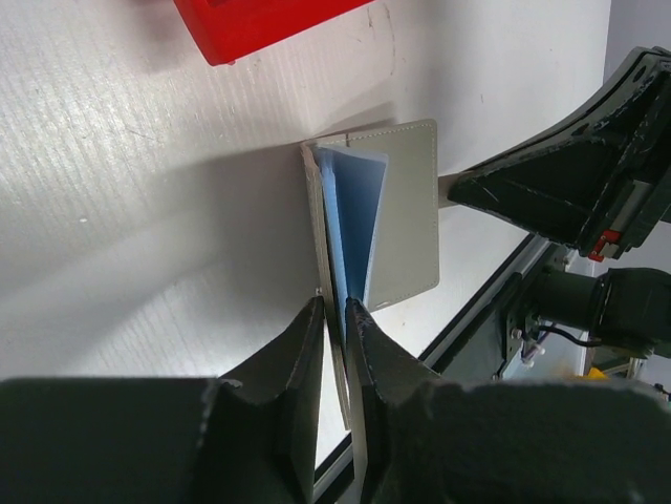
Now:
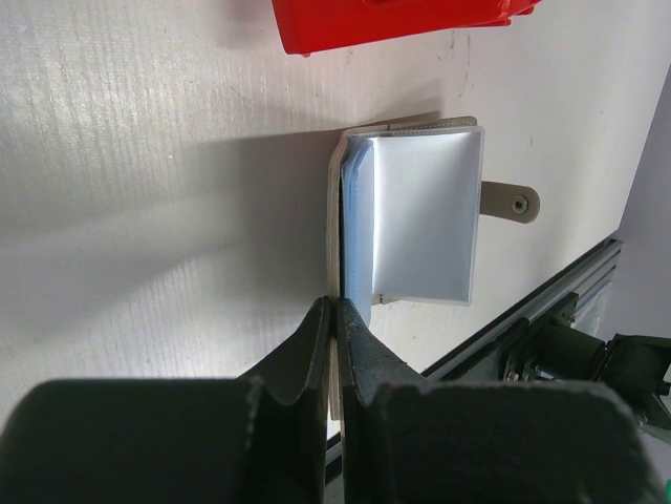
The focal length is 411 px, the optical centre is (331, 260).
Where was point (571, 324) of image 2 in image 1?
[566, 267]
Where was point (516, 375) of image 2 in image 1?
[519, 331]
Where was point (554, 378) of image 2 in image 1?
[555, 324]
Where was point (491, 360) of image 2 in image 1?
[490, 323]
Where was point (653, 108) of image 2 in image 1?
[605, 31]
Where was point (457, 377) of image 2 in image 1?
[459, 348]
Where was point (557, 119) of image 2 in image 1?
[504, 69]
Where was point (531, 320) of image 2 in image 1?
[523, 274]
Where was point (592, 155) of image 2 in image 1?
[551, 95]
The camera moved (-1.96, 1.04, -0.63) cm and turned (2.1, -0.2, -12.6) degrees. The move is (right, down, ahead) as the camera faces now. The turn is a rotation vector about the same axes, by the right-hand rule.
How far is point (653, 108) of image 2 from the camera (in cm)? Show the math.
In image 1: (605, 31)
Lens distortion: too large to triangulate
Estimated depth ≈ 55.3 cm
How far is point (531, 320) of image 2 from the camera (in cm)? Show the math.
In image 1: (523, 274)
Lens distortion: small
With the camera's turn undone = (523, 274) rotated by (-2.1, 0.2, 12.6) degrees = (516, 331)
Disparity in x = 516 - 531 = -15 px
Pixels from centre = 516 - 331 = 185 px
Depth = (focal length × move right - pixels from centre × move ahead) / disparity = (411 × (-1.96) - 185 × (-0.63)) / (-15) = (-805.56 - (-116.55)) / (-15) = -689.01 / (-15) = 45.9 cm
